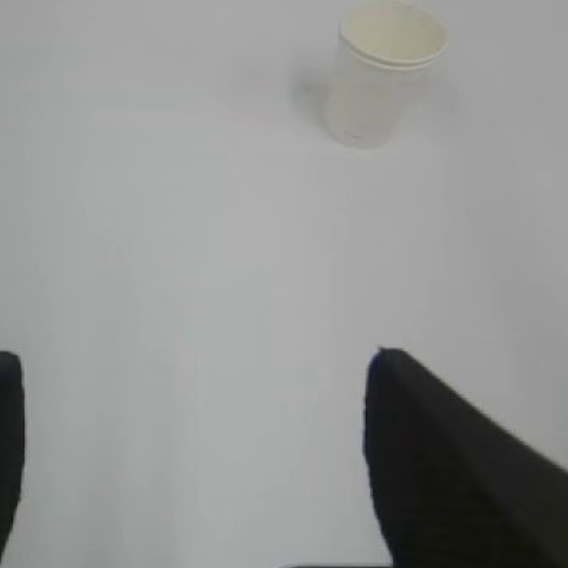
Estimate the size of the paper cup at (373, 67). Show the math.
True span ≈ 10.4 cm
Edge pixels: (334, 136), (410, 3)
Span in the image = √((410 - 334)² + (136 - 3)²) = 153 px
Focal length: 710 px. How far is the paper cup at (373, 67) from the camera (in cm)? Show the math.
Depth = focal length · true span / span in the image = 710 · 10.4 / 153 = 48.3 cm
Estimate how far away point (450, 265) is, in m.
0.46
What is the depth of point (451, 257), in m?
0.46
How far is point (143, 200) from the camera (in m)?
0.47
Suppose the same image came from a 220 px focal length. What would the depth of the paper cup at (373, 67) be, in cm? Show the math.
Depth = focal length · true span / span in the image = 220 · 10.4 / 153 = 15.0 cm
